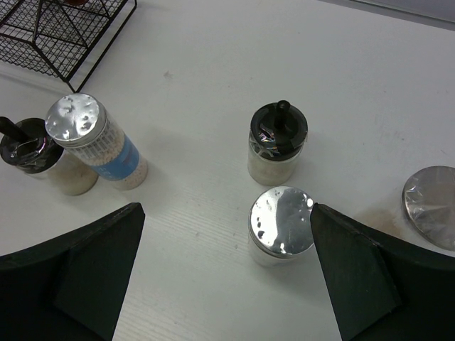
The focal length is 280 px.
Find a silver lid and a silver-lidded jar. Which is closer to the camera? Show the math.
Silver lid: at (280, 227), depth ≈ 22.1 cm
Silver-lidded jar: at (79, 123), depth ≈ 27.1 cm
Comparison: 22.1 < 27.1
Answer: silver lid
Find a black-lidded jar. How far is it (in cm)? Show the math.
Location: (279, 129)
Endpoints: (248, 139), (302, 146)
Size in pixels = √((302 - 248)² + (146 - 139)²) = 54 px
Actual size ≈ 5.7 cm
Distance = focal length · actual size / size in pixels = 280 · 5.7 / 54 = 29.6 cm
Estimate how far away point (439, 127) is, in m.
0.404
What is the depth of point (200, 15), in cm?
52.2
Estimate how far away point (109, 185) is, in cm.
40.3
